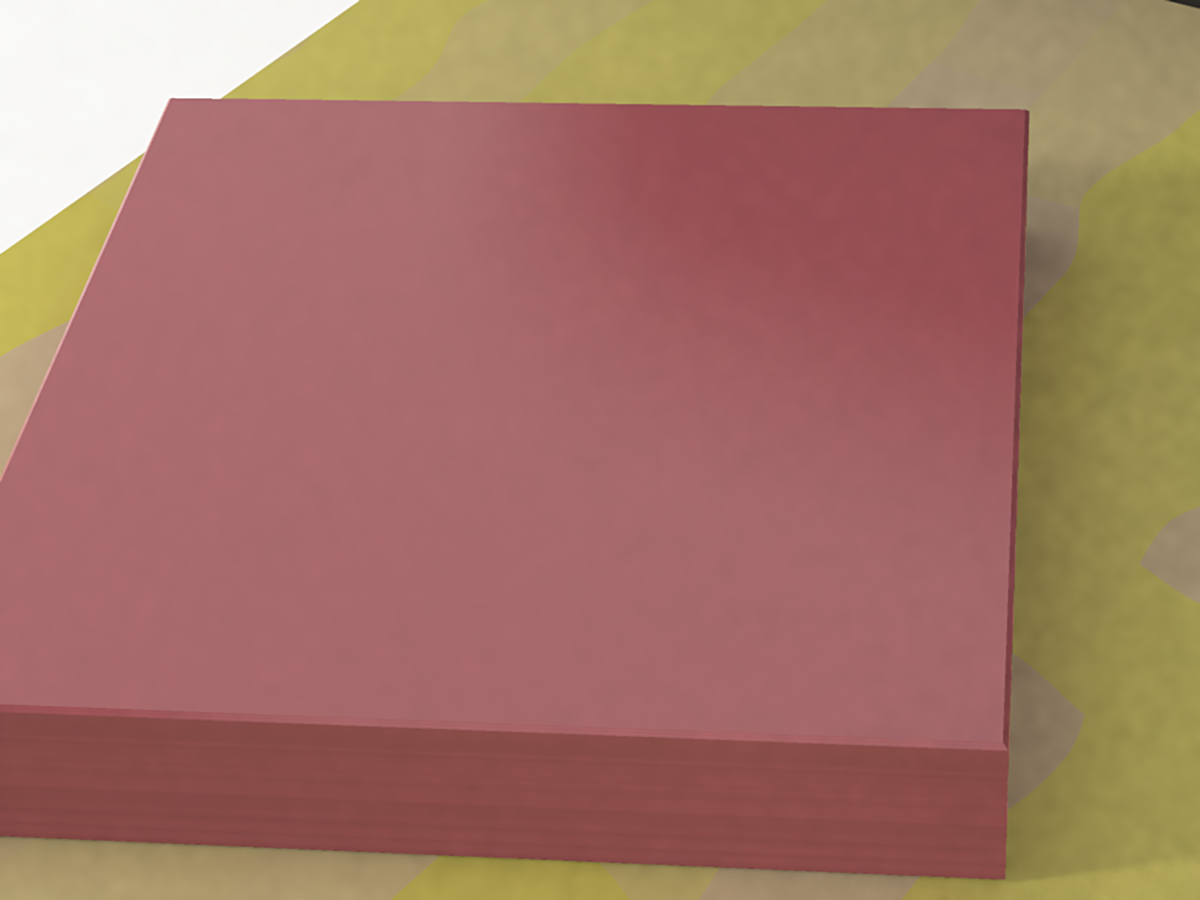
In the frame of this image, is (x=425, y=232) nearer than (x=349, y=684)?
No

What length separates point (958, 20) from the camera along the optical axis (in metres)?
0.677

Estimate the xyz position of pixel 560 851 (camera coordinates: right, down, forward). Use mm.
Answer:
(-6, 58, 479)

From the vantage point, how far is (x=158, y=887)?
0.482 metres

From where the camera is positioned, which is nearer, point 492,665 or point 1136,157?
point 492,665

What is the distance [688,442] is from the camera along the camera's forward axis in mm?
519

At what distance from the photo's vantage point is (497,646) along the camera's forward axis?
1.578ft

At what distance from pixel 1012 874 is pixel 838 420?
8.4 centimetres

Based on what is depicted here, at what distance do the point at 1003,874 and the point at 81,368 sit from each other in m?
0.176

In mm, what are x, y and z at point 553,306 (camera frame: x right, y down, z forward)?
(-8, -24, 553)

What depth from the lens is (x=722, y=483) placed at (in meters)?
0.510

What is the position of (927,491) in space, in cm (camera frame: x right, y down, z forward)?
(5.0, 0.6, 50.6)

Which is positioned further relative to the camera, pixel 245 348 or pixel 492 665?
pixel 245 348

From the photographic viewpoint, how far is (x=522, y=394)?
532mm

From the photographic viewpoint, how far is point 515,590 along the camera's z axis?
49.1 centimetres

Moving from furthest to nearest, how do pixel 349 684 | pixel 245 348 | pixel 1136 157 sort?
pixel 1136 157 → pixel 245 348 → pixel 349 684

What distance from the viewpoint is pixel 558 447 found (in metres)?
0.520

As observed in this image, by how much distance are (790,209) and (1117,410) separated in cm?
6.6

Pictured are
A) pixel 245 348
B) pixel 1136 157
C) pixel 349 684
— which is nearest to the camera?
pixel 349 684

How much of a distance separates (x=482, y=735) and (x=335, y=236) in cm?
13.4

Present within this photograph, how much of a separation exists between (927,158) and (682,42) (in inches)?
4.14

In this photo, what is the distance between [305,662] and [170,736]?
0.022 m

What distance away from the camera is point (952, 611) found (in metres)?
0.482
